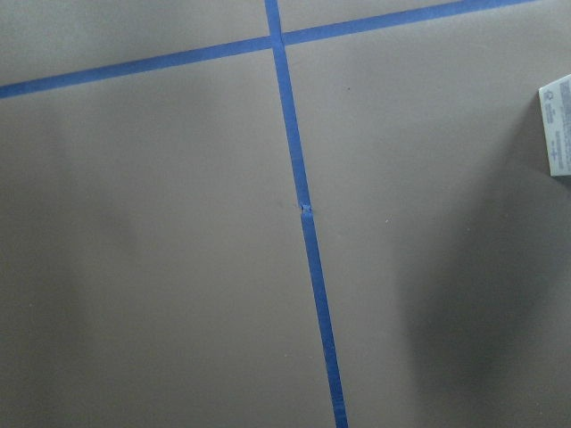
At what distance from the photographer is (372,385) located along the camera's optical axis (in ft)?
1.104

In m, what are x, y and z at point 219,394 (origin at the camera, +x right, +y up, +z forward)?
(-0.054, -0.146, 0.340)

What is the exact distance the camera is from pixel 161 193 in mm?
332

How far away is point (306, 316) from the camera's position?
0.334 metres

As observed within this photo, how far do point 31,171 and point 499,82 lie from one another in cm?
37.6

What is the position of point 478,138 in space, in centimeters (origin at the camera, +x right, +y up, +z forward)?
(15.0, 6.1, 32.3)

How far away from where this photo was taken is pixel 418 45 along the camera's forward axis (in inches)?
12.63

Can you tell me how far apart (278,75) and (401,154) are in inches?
4.50

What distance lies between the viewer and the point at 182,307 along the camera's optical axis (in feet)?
1.104

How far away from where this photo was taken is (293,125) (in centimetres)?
32.7

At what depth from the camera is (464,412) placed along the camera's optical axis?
1.100ft

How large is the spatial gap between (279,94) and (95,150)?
0.153 m

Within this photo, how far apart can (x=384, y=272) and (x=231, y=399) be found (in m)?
0.162

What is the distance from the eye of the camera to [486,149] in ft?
1.062

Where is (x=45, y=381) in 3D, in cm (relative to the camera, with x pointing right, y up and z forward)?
(-19.9, -13.7, 34.3)

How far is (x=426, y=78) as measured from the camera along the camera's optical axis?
322mm

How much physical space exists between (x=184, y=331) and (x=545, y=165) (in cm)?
31.5

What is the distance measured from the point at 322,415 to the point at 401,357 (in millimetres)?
80
